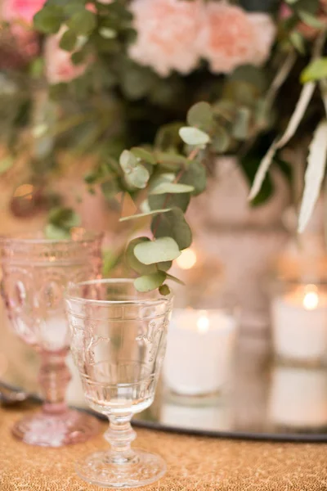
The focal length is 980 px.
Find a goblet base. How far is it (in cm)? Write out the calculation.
Pixel: (123, 471)
Opposite edges: (76, 470), (165, 469)
Size in pixels = √((165 - 76)² + (470 - 469)²) = 89 px
Real size ≈ 6.9 cm
Distance from the camera = focal length × real size / size in pixels = 980 × 6.9 / 89 = 76.0 cm
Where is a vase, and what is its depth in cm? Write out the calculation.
Pixel: (240, 241)
Opposite edges: (230, 156), (252, 333)
Size in pixels = √((252 - 230)² + (333 - 156)²) = 178 px
Real size ≈ 22.5 cm
Distance from the camera = focal length × real size / size in pixels = 980 × 22.5 / 178 = 123.9 cm
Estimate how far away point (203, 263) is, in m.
1.20
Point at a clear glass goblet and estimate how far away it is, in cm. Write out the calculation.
Pixel: (118, 371)
Opposite edges: (114, 279), (123, 487)
Size in pixels = √((123 - 114)² + (487 - 279)²) = 208 px
Real size ≈ 16.0 cm
Distance from the camera = focal length × real size / size in pixels = 980 × 16.0 / 208 = 75.4 cm
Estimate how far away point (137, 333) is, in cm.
74.8
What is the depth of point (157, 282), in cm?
72.3
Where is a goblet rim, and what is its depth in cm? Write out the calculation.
Pixel: (114, 302)
Opposite edges: (64, 290), (172, 299)
Size in pixels = √((172 - 64)² + (299 - 290)²) = 108 px
Real size ≈ 8.2 cm
Distance from the camera = focal length × real size / size in pixels = 980 × 8.2 / 108 = 74.4 cm
